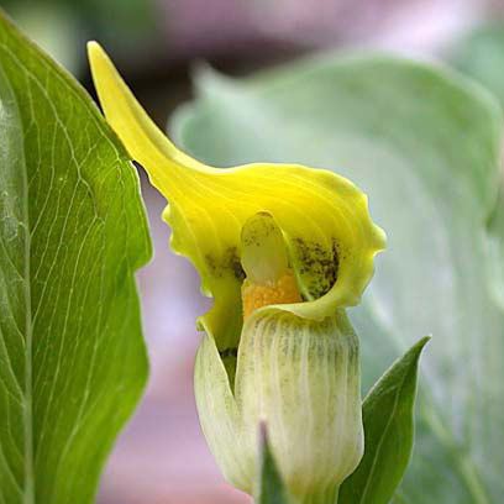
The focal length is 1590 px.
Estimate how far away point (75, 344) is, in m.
0.146
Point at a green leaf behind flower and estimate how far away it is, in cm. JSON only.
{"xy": [378, 456], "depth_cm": 14.4}
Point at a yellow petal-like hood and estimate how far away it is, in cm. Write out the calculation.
Pixel: (235, 200)
Edge pixels: (89, 59), (361, 292)
Size in pixels = √((361 - 89)² + (292 - 59)²) = 358 px
Real size ≈ 3.1 cm
Depth = focal length × real size / size in pixels = 1590 × 3.1 / 358 = 13.8 cm
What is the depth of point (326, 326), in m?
0.137
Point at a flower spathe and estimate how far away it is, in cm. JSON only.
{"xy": [263, 299], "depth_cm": 14.0}
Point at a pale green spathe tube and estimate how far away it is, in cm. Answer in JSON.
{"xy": [289, 405], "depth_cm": 13.4}
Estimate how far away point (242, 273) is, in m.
0.143
